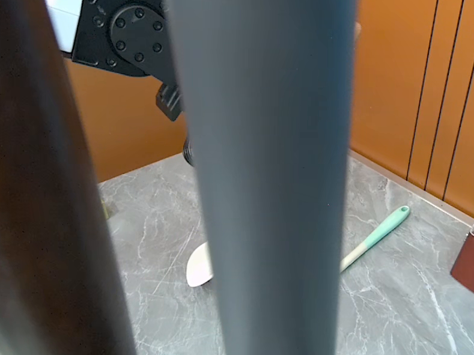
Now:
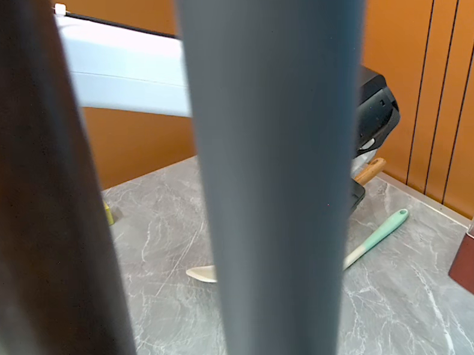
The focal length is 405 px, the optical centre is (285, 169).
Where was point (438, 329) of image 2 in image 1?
[440, 330]
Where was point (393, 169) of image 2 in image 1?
[394, 164]
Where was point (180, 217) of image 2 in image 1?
[177, 212]
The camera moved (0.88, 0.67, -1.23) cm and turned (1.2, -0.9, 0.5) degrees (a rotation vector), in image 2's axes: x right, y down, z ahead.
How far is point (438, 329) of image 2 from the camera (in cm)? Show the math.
Same point in image 1: (440, 330)
Lens distortion: small, but non-square pixels can throw off triangulation
Estimated depth ≈ 45.6 cm
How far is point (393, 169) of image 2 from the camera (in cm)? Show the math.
Same point in image 1: (394, 164)
Lens distortion: small
With the camera's turn undone = (394, 164) rotated by (-1.2, 0.9, -0.5) degrees = (401, 171)
Disparity in x = 401 - 393 = 8 px, too small to triangulate
Estimated depth ≈ 74.4 cm
